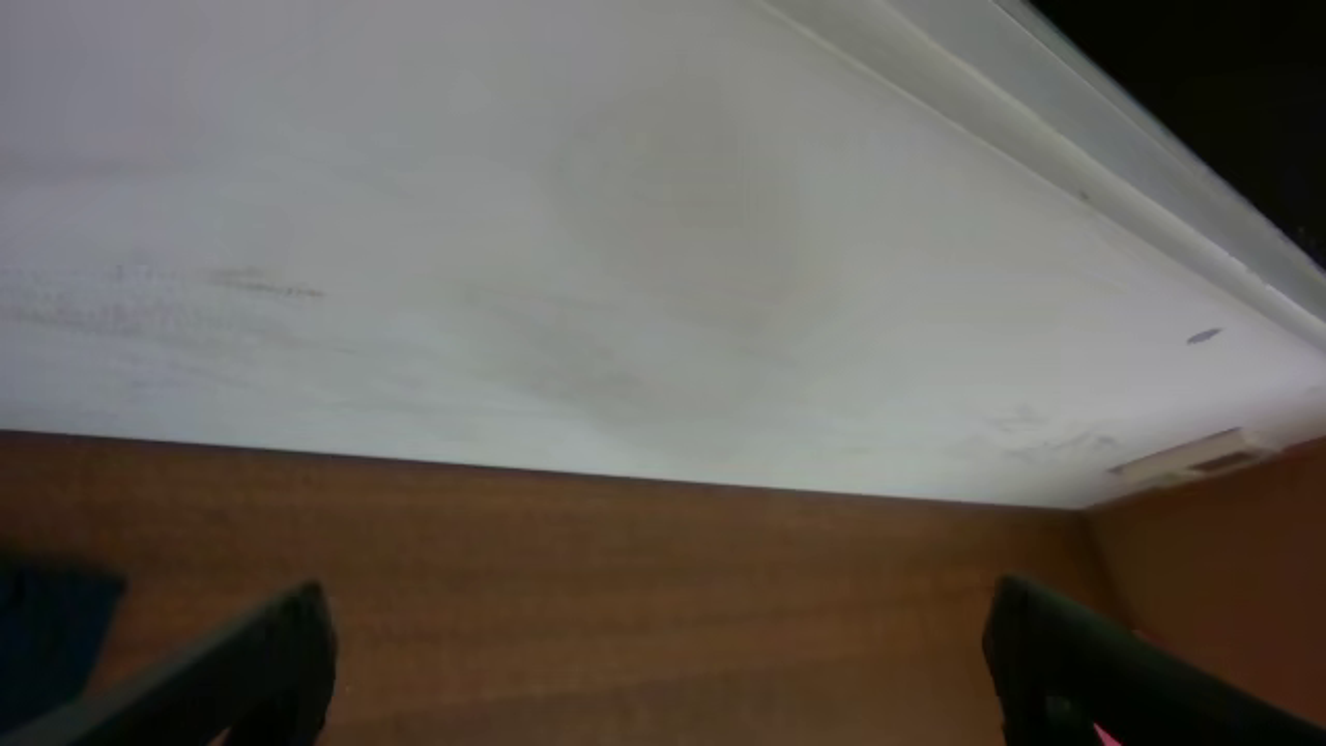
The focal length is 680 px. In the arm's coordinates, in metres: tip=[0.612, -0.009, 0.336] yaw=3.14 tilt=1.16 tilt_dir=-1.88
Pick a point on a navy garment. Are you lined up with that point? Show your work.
Navy garment: at (56, 601)
Going straight down, the gripper lands: below the picture
Gap right in the picture: about -0.107 m
Gap up in the picture: about 0.059 m
Picture right, in the arm's axes = (cos(yaw), sin(yaw)) = (cos(3.14), sin(3.14)) = (-1.000, 0.002)
Picture up, in the arm's axes = (-sin(yaw), cos(yaw)) = (-0.002, -1.000)
Move = gap right * picture right + gap up * picture up = -0.107 * (-1.000, 0.002) + 0.059 * (-0.002, -1.000) = (0.107, -0.059) m
Goal = tip + move = (0.612, -0.009) + (0.107, -0.059) = (0.719, -0.068) m
Distance to move = sqrt(0.107^2 + (-0.059)^2) = 0.122 m
Lined up (within 0.02 m)? 0.122 >= 0.02, so no
